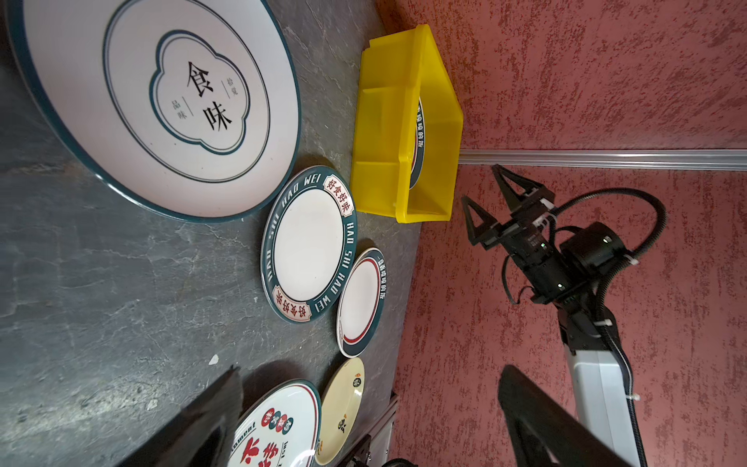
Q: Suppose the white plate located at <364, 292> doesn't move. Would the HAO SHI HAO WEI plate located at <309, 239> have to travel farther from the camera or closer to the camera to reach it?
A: Farther
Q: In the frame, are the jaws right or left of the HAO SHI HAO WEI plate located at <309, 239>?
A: Right
